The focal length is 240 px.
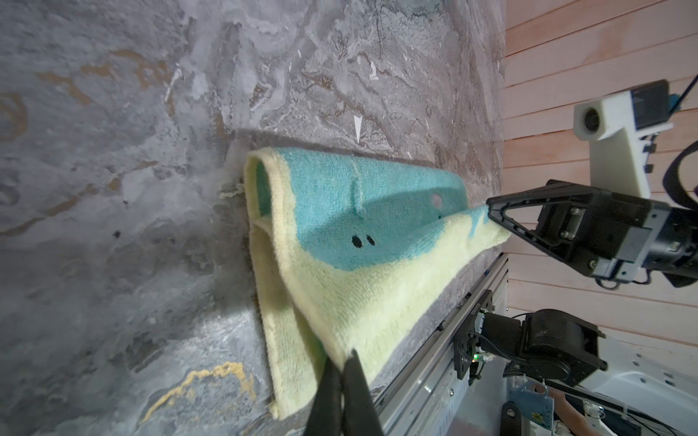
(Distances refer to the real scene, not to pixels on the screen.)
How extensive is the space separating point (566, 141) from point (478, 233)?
0.528 meters

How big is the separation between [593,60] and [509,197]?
539mm

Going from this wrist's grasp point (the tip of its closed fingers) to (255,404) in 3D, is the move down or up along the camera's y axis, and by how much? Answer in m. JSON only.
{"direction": "down", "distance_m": 0.042}

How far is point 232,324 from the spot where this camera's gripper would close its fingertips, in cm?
6.2

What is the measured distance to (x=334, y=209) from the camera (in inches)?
5.71

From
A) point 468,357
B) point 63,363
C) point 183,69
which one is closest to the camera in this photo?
point 63,363

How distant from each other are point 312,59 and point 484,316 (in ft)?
1.480

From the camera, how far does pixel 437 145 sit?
0.295 metres

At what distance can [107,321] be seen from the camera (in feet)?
0.294

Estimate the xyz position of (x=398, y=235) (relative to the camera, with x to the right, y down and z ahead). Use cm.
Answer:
(4.3, 0.8, 18.5)

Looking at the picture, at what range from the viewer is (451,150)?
331mm

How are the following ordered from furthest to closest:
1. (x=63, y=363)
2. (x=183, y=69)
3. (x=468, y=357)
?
(x=468, y=357) → (x=183, y=69) → (x=63, y=363)

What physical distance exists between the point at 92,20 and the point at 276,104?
0.072 m

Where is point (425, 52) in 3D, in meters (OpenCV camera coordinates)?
(0.090, -0.174, 0.264)

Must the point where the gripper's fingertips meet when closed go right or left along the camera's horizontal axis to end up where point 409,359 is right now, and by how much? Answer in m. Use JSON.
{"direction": "right", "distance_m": 0.075}

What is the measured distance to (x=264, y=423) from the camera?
0.457ft

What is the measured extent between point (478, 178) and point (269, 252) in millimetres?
420

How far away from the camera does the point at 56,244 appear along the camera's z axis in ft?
0.262

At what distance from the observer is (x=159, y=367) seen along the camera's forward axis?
102mm

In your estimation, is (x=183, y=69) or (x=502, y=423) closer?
(x=183, y=69)

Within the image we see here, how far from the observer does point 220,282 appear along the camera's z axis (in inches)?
4.65

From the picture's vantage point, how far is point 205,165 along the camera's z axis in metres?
0.111

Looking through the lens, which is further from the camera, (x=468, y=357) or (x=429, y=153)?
(x=468, y=357)

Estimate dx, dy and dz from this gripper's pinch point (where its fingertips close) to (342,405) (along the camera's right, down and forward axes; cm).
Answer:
(0.1, -0.3, -2.5)

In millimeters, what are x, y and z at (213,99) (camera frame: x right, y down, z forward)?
(-59, -54, 113)

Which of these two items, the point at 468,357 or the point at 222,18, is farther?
the point at 468,357

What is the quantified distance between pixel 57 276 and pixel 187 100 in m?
0.075
